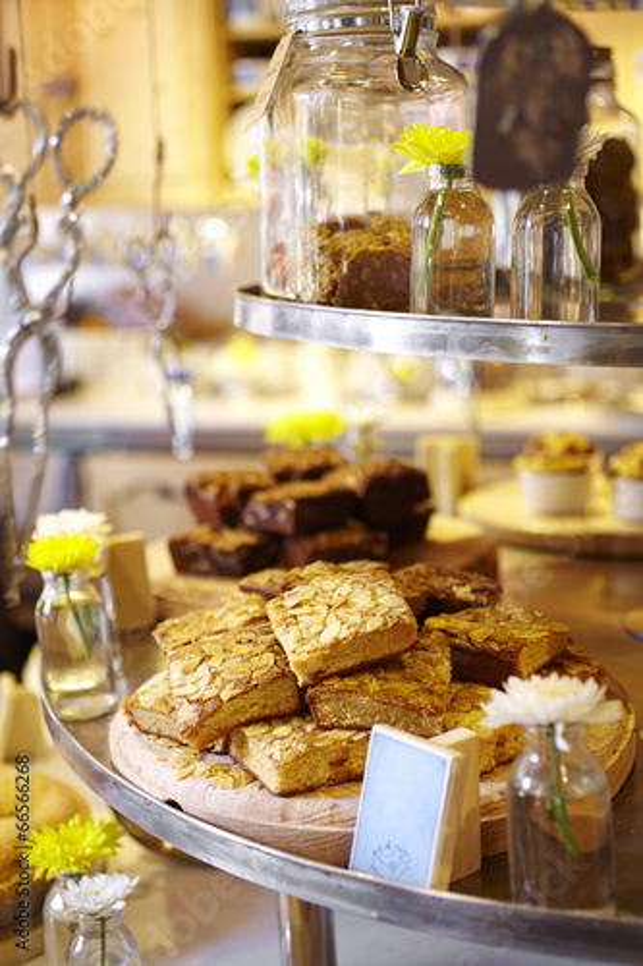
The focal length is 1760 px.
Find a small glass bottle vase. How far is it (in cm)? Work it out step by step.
Location: (560, 823)
Edge pixels: (551, 727), (568, 909)
Apparent size = √((568 − 551)² + (909 − 727)²) = 183 px
Actual size ≈ 10.0 cm
Distance from the camera = focal length × actual size / apparent size = 1760 × 10.0 / 183 = 96.2 cm
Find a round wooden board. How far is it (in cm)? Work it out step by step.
Location: (327, 804)
Edge pixels: (126, 777), (620, 785)
Apparent size = √((620 − 126)² + (785 − 777)²) = 494 px
Actual size ≈ 29.4 cm
Distance from the camera = focal length × actual size / apparent size = 1760 × 29.4 / 494 = 104.7 cm
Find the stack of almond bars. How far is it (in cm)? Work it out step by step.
Location: (340, 665)
Edge pixels: (124, 704), (564, 626)
Apparent size = √((564 − 124)² + (704 − 626)²) = 447 px
Actual size ≈ 27.9 cm
Distance from the camera = focal length × actual size / apparent size = 1760 × 27.9 / 447 = 109.9 cm
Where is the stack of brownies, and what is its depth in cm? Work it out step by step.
Location: (300, 512)
Edge pixels: (170, 538), (427, 495)
Apparent size = √((427 − 170)² + (538 − 495)²) = 261 px
Actual size ≈ 22.1 cm
Distance from the camera = focal length × actual size / apparent size = 1760 × 22.1 / 261 = 149.0 cm
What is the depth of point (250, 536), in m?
1.473
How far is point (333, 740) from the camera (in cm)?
106.4
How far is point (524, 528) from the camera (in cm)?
165.3
